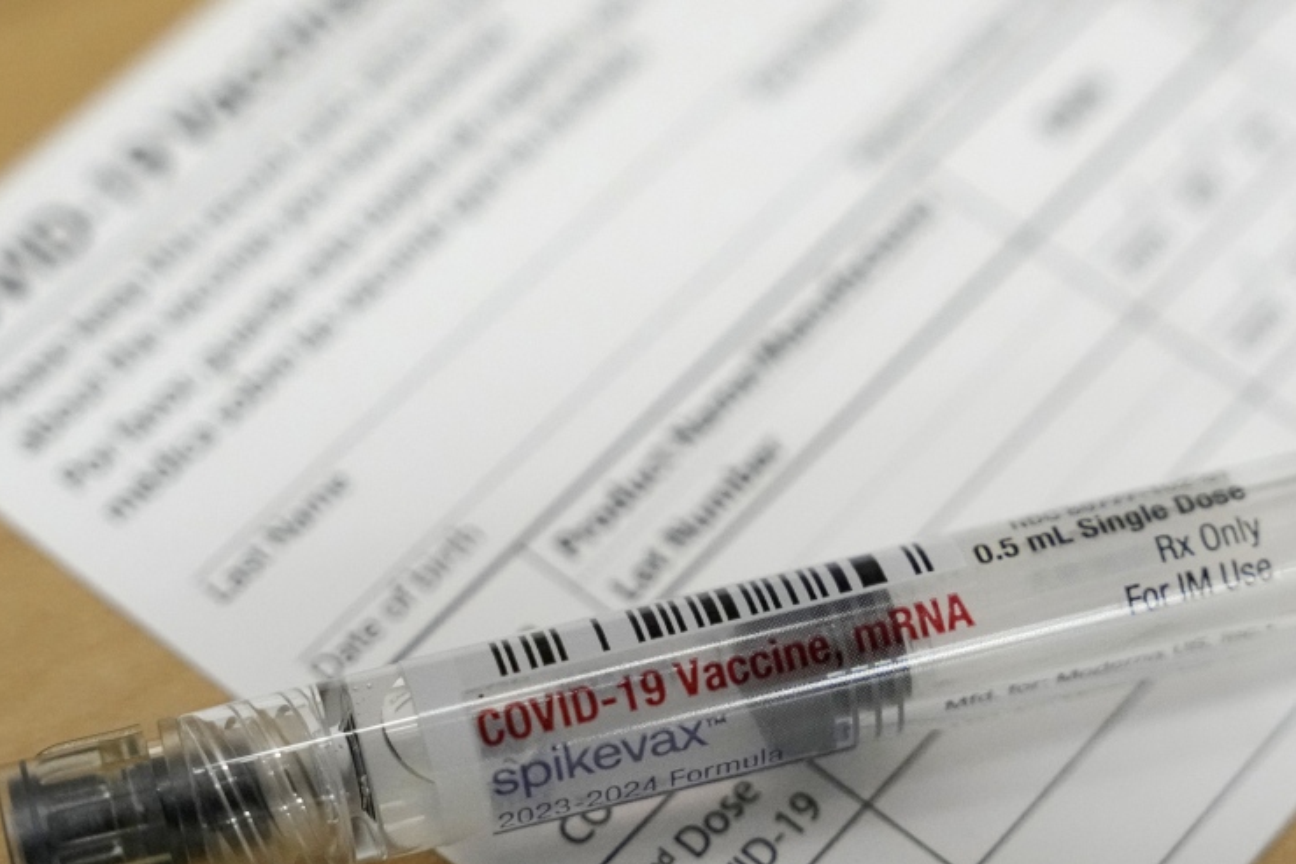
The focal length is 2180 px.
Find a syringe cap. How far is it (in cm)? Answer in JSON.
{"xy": [90, 833], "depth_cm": 10.3}
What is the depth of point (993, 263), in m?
0.127
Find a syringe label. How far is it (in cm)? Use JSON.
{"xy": [837, 652], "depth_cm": 10.8}
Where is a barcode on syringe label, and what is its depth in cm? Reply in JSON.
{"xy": [705, 610], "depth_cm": 10.9}
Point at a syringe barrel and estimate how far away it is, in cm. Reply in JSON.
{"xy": [737, 677], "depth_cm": 10.7}
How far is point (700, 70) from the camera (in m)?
0.133
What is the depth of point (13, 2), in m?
0.134
